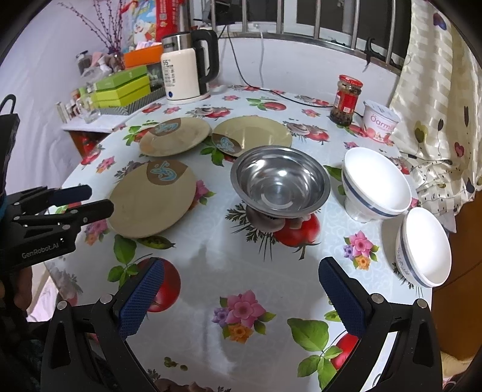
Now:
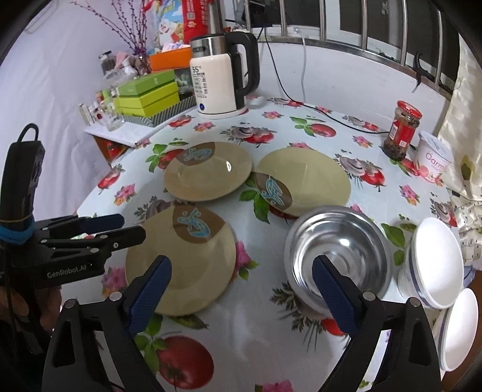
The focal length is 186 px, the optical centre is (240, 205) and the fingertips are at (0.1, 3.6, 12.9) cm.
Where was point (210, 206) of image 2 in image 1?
[176, 158]
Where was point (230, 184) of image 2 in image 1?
[192, 142]
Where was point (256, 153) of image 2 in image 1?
[214, 123]
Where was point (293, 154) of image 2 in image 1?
[244, 120]
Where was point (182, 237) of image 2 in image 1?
[154, 183]
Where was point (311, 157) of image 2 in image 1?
[259, 121]
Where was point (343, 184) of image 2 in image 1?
[286, 137]
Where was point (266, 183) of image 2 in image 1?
[221, 140]
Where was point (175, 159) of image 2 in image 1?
[148, 132]
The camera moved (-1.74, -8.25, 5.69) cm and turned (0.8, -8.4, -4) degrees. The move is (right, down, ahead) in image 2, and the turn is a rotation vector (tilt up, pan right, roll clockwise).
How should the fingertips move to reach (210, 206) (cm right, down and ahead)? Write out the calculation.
In image 1: (176, 158)
Lens distortion: small
Without the rotation = (176, 158) rotated by (-0.8, 8.4, 4) degrees = (209, 159)
Parallax in y = 159 − 206 = -47 px
Pixels from centre = 159 − 205 = -46 px
Depth = (focal length × move down − pixels from centre × move ahead) ÷ parallax = (186 × (-8.25) − (-46) × 5.69) ÷ (-47) = (-1534.5 − (-261.74)) ÷ (-47) = -1272.76 ÷ (-47) = 27.1 cm
Right of the camera = (x − centre x) × depth ÷ focal length = (210 − 240) × 27.1 ÷ 186 = -4.4 cm
Down from the camera = (y − centre y) × depth ÷ focal length = (206 − 205) × 27.1 ÷ 186 = 0.1 cm
From the fingertips = (right, down, depth) − fingertips = (-4.4, 0.1, 27.1) − (0.1, 3.6, 12.9) = (-4.5, -3.5, 14.2) cm
Is that point where the fingertips would close? no
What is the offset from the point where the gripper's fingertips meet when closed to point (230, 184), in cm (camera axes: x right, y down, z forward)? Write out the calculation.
In image 1: (192, 142)
Lens distortion: too large to triangulate
Depth by eye ≈ 27.5 cm
Right of the camera = (x − centre x) × depth ÷ focal length = (230 − 240) × 27.5 ÷ 186 = -1.5 cm
Down from the camera = (y − centre y) × depth ÷ focal length = (184 − 205) × 27.5 ÷ 186 = -3.1 cm
From the fingertips = (right, down, depth) − fingertips = (-1.5, -3.1, 27.5) − (0.1, 3.6, 12.9) = (-1.6, -6.7, 14.6) cm
Is that point where the fingertips would close? no
